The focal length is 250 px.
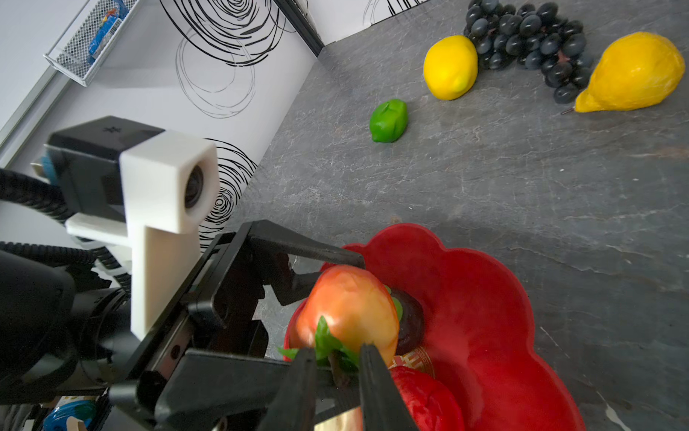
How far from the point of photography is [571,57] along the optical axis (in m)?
0.265

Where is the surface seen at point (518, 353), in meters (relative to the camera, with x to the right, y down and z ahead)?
(0.120, 0.089, 0.180)

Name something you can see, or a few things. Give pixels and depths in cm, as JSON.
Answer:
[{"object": "dark mangosteen", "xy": [409, 317], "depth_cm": 22.9}]

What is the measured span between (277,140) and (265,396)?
2.093 feet

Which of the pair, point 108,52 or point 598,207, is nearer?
point 598,207

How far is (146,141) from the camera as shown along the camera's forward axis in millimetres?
90

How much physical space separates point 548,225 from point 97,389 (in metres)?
0.353

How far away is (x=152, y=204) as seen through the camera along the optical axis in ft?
0.291

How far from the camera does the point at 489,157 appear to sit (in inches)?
11.61

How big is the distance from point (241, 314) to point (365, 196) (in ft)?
0.871

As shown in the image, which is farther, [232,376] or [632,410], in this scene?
[632,410]

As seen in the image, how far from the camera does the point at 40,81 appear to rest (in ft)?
1.409

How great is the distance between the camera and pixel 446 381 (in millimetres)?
229

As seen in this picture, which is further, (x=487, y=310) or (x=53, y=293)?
(x=487, y=310)

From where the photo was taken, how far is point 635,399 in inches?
6.67

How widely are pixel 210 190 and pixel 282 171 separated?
491mm

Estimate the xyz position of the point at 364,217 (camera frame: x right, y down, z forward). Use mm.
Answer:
(27, 2, 372)

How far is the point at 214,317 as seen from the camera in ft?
0.412
